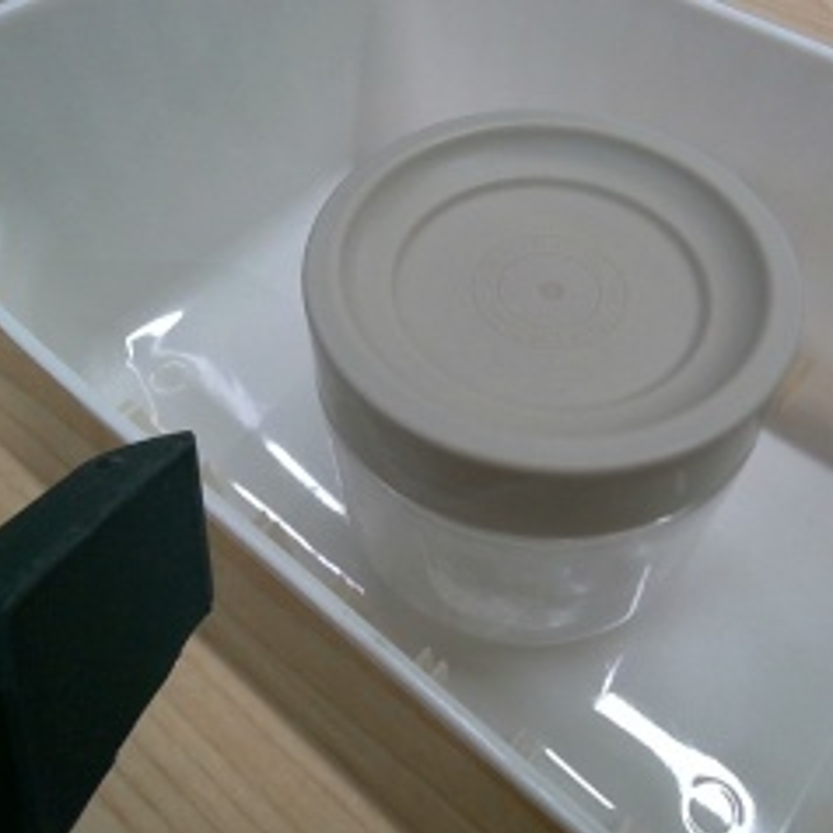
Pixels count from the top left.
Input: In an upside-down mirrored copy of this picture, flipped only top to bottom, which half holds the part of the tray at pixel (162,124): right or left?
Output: left
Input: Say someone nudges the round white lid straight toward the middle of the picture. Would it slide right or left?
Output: left
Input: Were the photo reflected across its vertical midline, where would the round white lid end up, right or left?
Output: left
